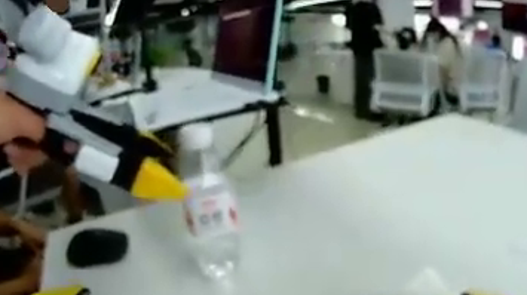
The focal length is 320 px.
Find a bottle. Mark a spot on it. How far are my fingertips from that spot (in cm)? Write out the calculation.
Where the fingertips would meet: at (295, 284), depth: about 12.8 cm
Bottle: at (211, 211), depth: about 31.6 cm
Forward = object depth - fingertip depth = 31.6 - 12.8 = 18.8 cm
Right of the fingertips: about -7.0 cm
Down from the fingertips: about 0.1 cm
Distance = sqrt(forward^2 + right^2 + down^2) = sqrt(18.8^2 + (-7.0)^2 + 0.1^2) = 20.1 cm
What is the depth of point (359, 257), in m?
0.360
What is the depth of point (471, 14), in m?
2.411
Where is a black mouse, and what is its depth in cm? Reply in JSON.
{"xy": [95, 246], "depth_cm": 37.6}
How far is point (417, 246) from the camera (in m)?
0.363
